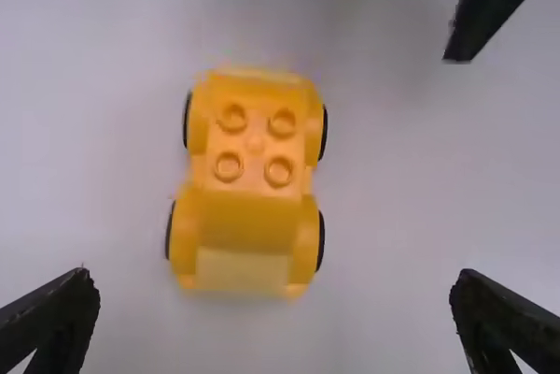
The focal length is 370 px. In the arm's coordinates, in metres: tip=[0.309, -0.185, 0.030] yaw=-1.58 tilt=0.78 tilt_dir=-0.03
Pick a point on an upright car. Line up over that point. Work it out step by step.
Upright car: pixel (253, 196)
Going straight down, the gripper lands at: (269, 288)
Offset right in the image ≈ -0.005 m
Offset up in the image ≈ 0.029 m
Image right, in the arm's axes = (cos(yaw), sin(yaw)) = (cos(-1.58), sin(-1.58)) = (-0.009, -1.000)
Image up, in the arm's axes = (-sin(yaw), cos(yaw)) = (1.000, -0.009)
Move = offset right × image right + offset up × image up = -0.005 × (-0.009, -1.000) + 0.029 × (1.000, -0.009) = (0.029, 0.005) m
New position = tip + move = (0.309, -0.185) + (0.029, 0.005) = (0.338, -0.180) m
Distance to move = √(0.029² + 0.005²) = 0.029 m
Lined up to begin with (within 0.02 m)? 0.029 ≥ 0.02, so no
